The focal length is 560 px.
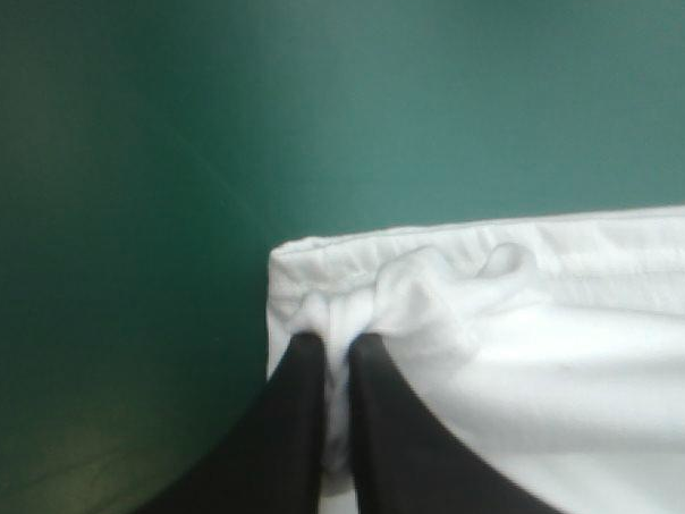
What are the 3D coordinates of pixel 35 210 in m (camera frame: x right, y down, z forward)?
(-0.107, -0.016, 0.194)

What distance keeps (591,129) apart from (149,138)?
0.156m

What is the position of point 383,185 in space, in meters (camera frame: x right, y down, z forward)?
(0.014, -0.025, 0.195)

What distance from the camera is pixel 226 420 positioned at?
0.184m

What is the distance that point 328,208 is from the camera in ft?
0.636

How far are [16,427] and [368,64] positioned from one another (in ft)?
0.559

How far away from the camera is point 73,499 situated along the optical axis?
18.1 centimetres

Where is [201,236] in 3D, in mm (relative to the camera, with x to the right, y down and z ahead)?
(-49, -7, 193)

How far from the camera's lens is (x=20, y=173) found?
0.196 meters

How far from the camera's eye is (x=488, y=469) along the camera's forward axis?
0.072m

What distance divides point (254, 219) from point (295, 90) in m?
0.050

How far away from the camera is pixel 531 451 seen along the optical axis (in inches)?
6.43

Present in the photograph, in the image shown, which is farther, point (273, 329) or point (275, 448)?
point (273, 329)

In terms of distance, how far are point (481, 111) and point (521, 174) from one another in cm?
2.6

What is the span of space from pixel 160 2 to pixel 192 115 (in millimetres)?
46

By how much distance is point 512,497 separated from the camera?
65 millimetres

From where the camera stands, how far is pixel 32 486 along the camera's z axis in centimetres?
18.2

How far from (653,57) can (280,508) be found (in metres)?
0.207

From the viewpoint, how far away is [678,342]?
164 millimetres

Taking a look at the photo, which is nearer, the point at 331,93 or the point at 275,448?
the point at 275,448
